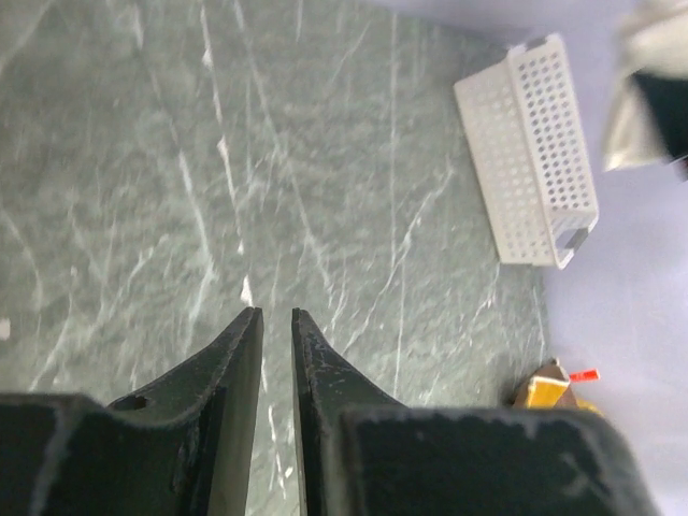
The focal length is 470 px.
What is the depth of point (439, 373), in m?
0.565
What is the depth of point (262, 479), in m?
0.387
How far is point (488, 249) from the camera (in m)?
0.663
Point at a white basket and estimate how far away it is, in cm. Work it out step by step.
Position in the image: (515, 99)
Edge pixels: (506, 55), (556, 266)
Span in the image = √((556 − 506)² + (266 − 55)²) = 217 px
Physical span ≈ 27.6 cm
Depth = focal length × physical span ÷ span in the image = 470 × 27.6 ÷ 217 = 59.8 cm
